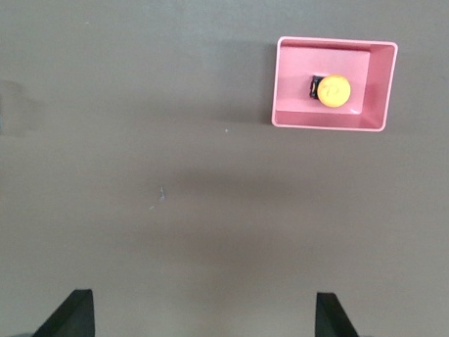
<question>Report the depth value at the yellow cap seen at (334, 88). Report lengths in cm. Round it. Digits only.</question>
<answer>45</answer>
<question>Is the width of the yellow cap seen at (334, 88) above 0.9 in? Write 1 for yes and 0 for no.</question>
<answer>1</answer>
